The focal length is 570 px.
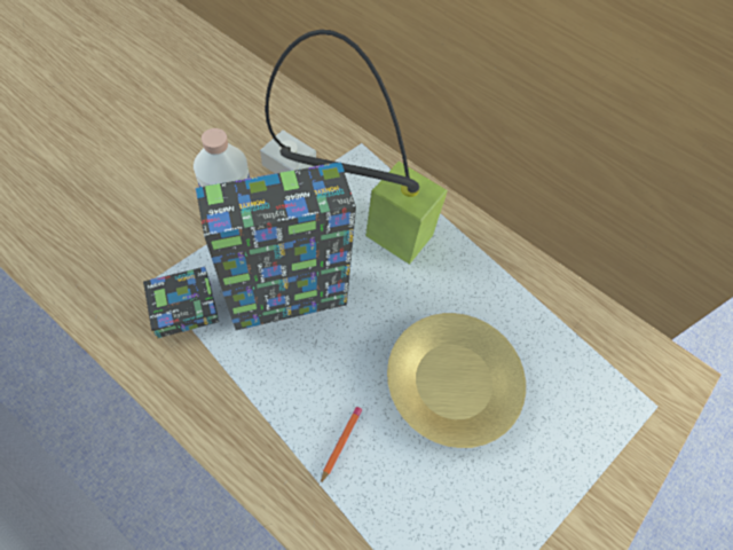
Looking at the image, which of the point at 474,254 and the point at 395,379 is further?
the point at 474,254

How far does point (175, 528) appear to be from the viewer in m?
1.35

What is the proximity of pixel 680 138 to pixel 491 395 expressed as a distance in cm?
50.7

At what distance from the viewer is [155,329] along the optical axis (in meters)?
0.71

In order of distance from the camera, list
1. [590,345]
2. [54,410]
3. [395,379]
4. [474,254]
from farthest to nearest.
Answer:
1. [54,410]
2. [474,254]
3. [590,345]
4. [395,379]

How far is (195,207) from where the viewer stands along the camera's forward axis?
83.5 cm

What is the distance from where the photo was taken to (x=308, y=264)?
64.7 cm

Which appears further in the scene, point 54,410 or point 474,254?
point 54,410

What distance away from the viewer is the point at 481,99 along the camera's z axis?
1.08m

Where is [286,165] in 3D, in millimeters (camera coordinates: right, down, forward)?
(-117, -161, 835)

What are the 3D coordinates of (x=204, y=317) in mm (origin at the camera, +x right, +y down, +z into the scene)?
(-207, 55, 725)

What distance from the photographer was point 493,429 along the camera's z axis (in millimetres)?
690

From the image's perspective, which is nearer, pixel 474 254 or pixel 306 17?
pixel 474 254

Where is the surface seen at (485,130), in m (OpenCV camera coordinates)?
(0.236, -0.288, 1.130)

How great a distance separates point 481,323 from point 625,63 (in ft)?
1.50

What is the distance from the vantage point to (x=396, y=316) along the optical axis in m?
0.77

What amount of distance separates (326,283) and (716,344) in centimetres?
148.2

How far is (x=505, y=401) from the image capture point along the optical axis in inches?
28.03

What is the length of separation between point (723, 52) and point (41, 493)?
4.327ft

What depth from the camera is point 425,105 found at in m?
1.20

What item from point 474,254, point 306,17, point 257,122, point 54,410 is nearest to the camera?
point 474,254

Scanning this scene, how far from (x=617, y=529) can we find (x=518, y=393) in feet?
0.61

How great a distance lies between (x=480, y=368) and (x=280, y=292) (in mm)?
277
